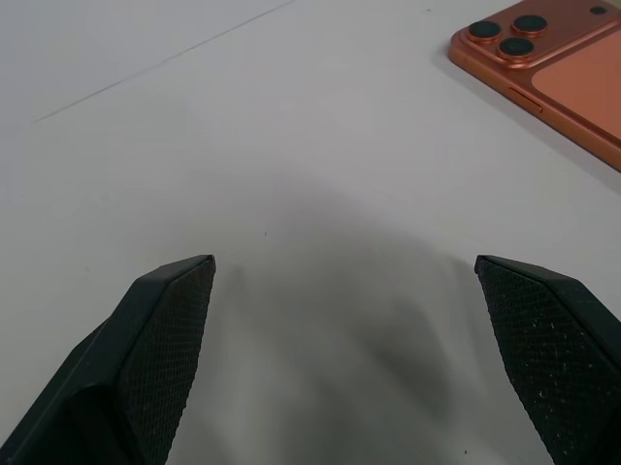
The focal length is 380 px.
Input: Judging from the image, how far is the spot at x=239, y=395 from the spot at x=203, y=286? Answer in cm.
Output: 3
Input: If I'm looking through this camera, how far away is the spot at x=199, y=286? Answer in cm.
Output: 9
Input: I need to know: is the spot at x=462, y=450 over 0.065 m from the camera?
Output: Yes.
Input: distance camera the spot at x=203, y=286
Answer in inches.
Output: 4
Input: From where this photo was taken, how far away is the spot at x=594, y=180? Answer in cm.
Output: 13
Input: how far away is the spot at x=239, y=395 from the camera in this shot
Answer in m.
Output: 0.10
